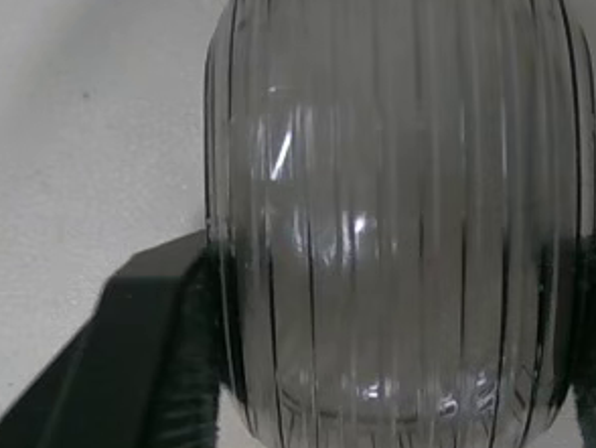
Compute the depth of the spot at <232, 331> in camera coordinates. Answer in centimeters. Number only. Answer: 8.9
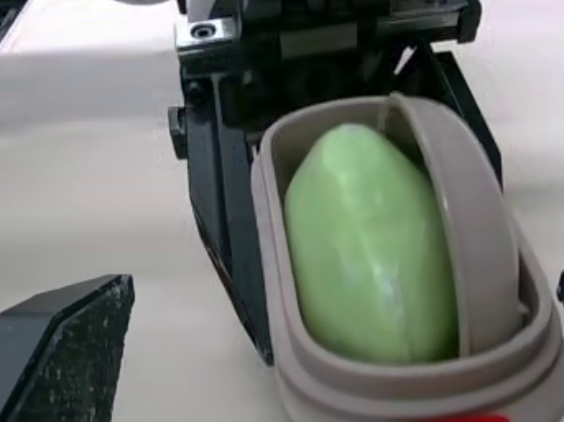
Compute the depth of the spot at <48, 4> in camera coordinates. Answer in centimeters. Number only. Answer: 44.1
